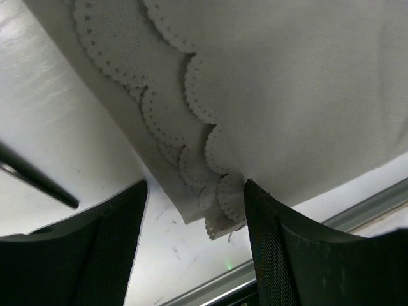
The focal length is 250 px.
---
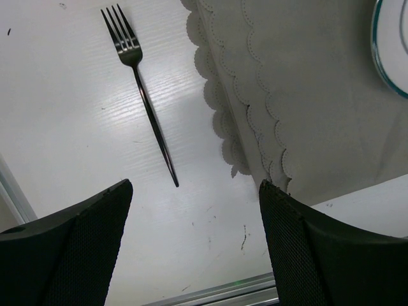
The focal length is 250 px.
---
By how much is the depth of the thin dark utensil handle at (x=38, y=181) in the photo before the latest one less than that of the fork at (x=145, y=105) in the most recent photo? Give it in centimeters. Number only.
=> 16.7
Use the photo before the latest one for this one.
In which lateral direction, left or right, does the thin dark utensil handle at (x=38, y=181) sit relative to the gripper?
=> left
